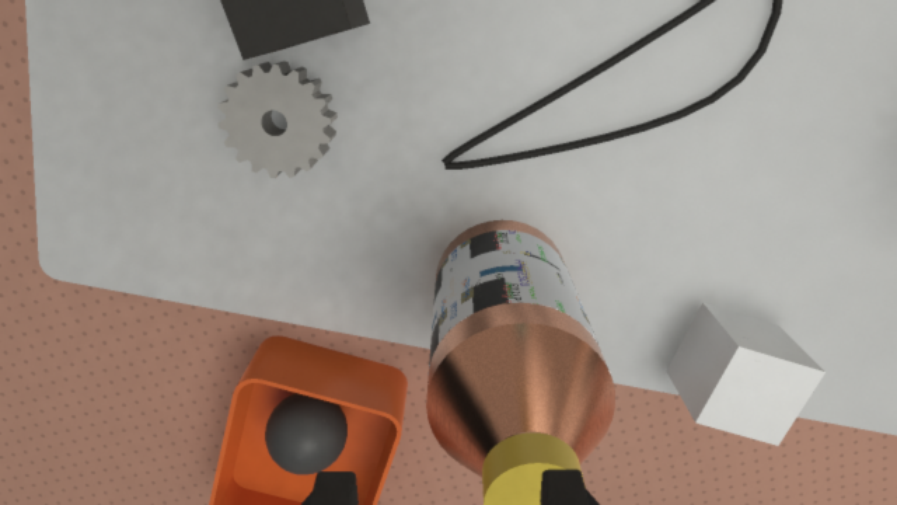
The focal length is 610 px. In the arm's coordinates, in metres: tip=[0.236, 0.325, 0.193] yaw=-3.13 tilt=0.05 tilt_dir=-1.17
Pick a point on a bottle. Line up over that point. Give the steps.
Bottle: pixel (513, 362)
Where the gripper would land: (453, 184)
Error right in the image ≈ 0.020 m
Error up in the image ≈ -0.026 m
Image right, in the arm's axes = (cos(yaw), sin(yaw)) = (cos(-3.13), sin(-3.13)) = (-1.000, -0.012)
Image up, in the arm's axes = (-sin(yaw), cos(yaw)) = (0.012, -1.000)
Move = error right * image right + error up * image up = 0.020 * (-1.000, -0.012) + (-0.026) * (0.012, -1.000) = (-0.020, 0.026) m
New position = tip + move = (0.236, 0.325) + (-0.020, 0.026) = (0.216, 0.351) m
Distance to move = sqrt((-0.020)^2 + 0.026^2) = 0.033 m
Lined up before moving (within 0.02 m)? 0.033 >= 0.02, so no
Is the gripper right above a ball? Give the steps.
Ball: pixel (306, 434)
Where the gripper would land: (453, 184)
Error right in the image ≈ -0.073 m
Error up in the image ≈ -0.117 m
Image right, in the arm's axes = (cos(yaw), sin(yaw)) = (cos(-3.13), sin(-3.13)) = (-1.000, -0.012)
Image up, in the arm's axes = (-sin(yaw), cos(yaw)) = (0.012, -1.000)
Move = error right * image right + error up * image up = -0.073 * (-1.000, -0.012) + (-0.117) * (0.012, -1.000) = (0.072, 0.118) m
New position = tip + move = (0.236, 0.325) + (0.072, 0.118) = (0.308, 0.443) m
Distance to move = sqrt(0.072^2 + 0.118^2) = 0.138 m
Lined up (within 0.02 m)? 0.138 >= 0.02, so no
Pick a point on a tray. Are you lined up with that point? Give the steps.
Tray: pixel (317, 379)
Where the gripper would land: (453, 184)
Error right in the image ≈ -0.068 m
Error up in the image ≈ -0.093 m
Image right, in the arm's axes = (cos(yaw), sin(yaw)) = (cos(-3.13), sin(-3.13)) = (-1.000, -0.012)
Image up, in the arm's axes = (-sin(yaw), cos(yaw)) = (0.012, -1.000)
Move = error right * image right + error up * image up = -0.068 * (-1.000, -0.012) + (-0.093) * (0.012, -1.000) = (0.067, 0.094) m
New position = tip + move = (0.236, 0.325) + (0.067, 0.094) = (0.303, 0.419) m
Distance to move = sqrt(0.067^2 + 0.094^2) = 0.115 m
Lined up (within 0.02 m)? 0.115 >= 0.02, so no
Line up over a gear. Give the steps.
Gear: pixel (261, 128)
Where the gripper would land: (453, 184)
Error right in the image ≈ -0.086 m
Error up in the image ≈ 0.030 m
Image right, in the arm's axes = (cos(yaw), sin(yaw)) = (cos(-3.13), sin(-3.13)) = (-1.000, -0.012)
Image up, in the arm's axes = (-sin(yaw), cos(yaw)) = (0.012, -1.000)
Move = error right * image right + error up * image up = -0.086 * (-1.000, -0.012) + 0.030 * (0.012, -1.000) = (0.086, -0.029) m
New position = tip + move = (0.236, 0.325) + (0.086, -0.029) = (0.322, 0.296) m
Distance to move = sqrt(0.086^2 + (-0.029)^2) = 0.091 m
Lined up before moving (within 0.02 m)? 0.091 >= 0.02, so no
